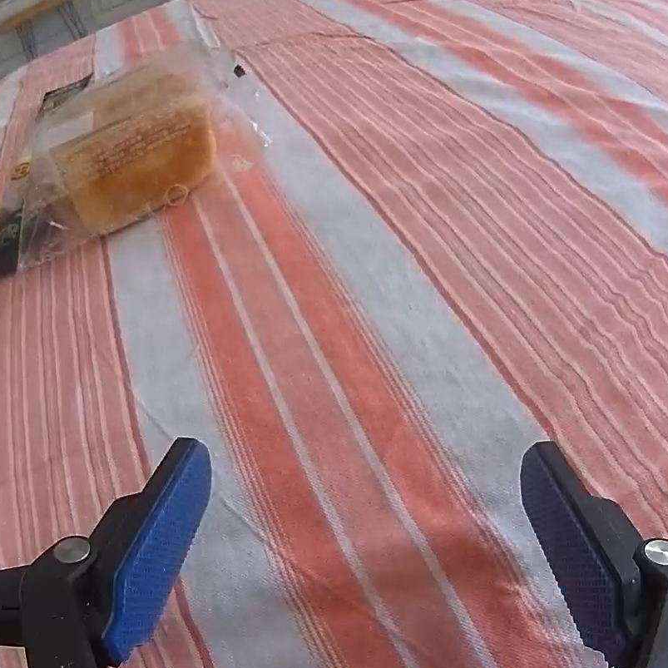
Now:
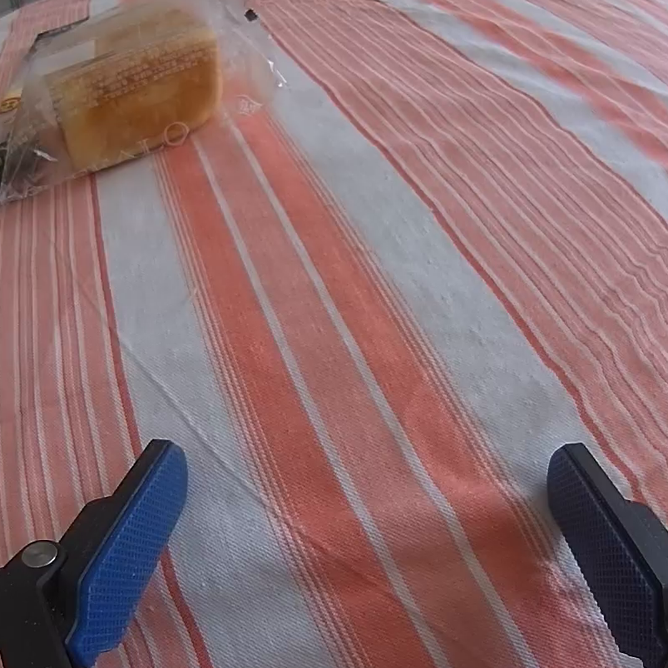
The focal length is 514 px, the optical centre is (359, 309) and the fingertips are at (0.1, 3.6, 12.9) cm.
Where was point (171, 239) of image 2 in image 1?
[176, 298]
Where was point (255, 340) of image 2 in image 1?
[252, 390]
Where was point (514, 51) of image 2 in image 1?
[500, 79]
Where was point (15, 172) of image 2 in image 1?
[31, 240]
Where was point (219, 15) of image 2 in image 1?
[206, 80]
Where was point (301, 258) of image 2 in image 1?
[292, 311]
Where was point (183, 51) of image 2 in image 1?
[173, 120]
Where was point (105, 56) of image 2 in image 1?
[102, 128]
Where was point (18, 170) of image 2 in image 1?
[34, 238]
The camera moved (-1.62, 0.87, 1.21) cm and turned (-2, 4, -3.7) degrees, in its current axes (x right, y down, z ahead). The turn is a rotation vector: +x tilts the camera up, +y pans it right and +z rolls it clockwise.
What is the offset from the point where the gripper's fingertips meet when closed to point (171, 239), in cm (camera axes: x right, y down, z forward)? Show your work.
In image 1: (176, 298)
Lens distortion: small
Corrected for the turn = (176, 298) rotated by (2, -4, 3.7) degrees = (136, 266)
Disparity in x = 136 - 171 = -35 px
Pixels from centre = 136 - 359 = -223 px
Depth = (focal length * move right - pixels from centre * move ahead) / disparity = (514 * (-1.62) - (-223) * 1.21) / (-35) = (-832.68 - (-269.83)) / (-35) = -562.85 / (-35) = 16.1 cm
Right of the camera: about -6.2 cm
Down from the camera: about -2.3 cm
From the fingertips = (right, down, depth) - fingertips = (-6.2, -2.3, 16.1) - (0.1, 3.6, 12.9) = (-6.3, -5.9, 3.2) cm
Between the fingers? no
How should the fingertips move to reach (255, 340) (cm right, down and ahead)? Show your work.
In image 1: (252, 390)
Lens distortion: small
Corrected for the turn = (252, 390) rotated by (2, -4, 3.7) degrees = (210, 365)
Disparity in x = 210 - 255 = -45 px
Pixels from centre = 210 - 359 = -149 px
Depth = (focal length * move right - pixels from centre * move ahead) / disparity = (514 * (-1.62) - (-149) * 1.21) / (-45) = (-832.68 - (-180.29)) / (-45) = -652.39 / (-45) = 14.5 cm
Right of the camera = (x - centre x) * depth / focal length = (255 - 359) * 14.5 / 514 = -2.9 cm
Down from the camera = (y - centre y) * depth / focal length = (340 - 309) * 14.5 / 514 = 0.9 cm
From the fingertips = (right, down, depth) - fingertips = (-2.9, 0.9, 14.5) - (0.1, 3.6, 12.9) = (-3.0, -2.7, 1.6) cm
Between the fingers? no
